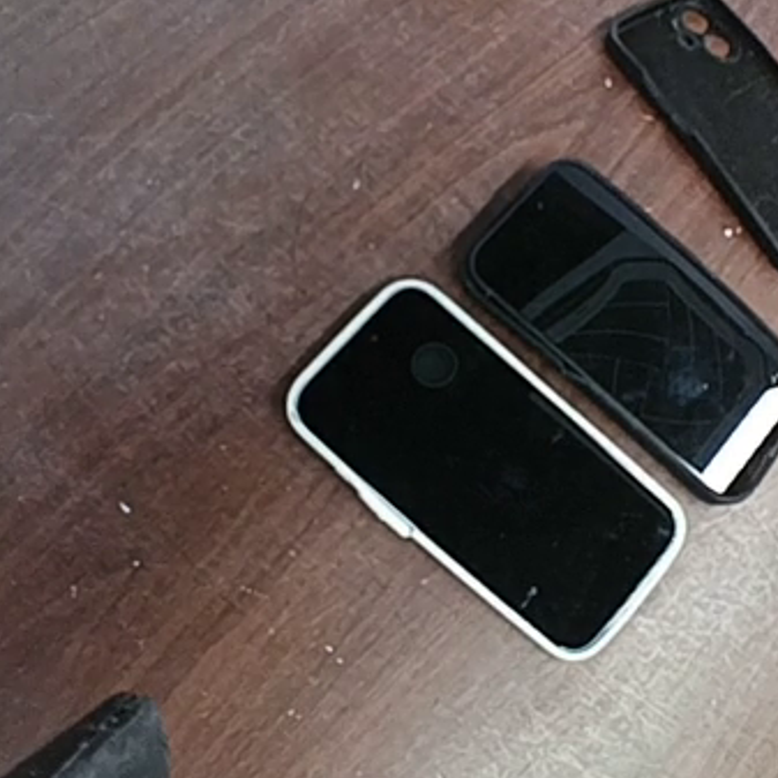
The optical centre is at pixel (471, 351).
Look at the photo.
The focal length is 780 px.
Estimate the white-rimmed phone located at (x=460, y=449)'s position minus the fingertip point, component-wise along the camera axes x right, y down, z forward, in cm.
[-0.6, -1.7, 19.3]

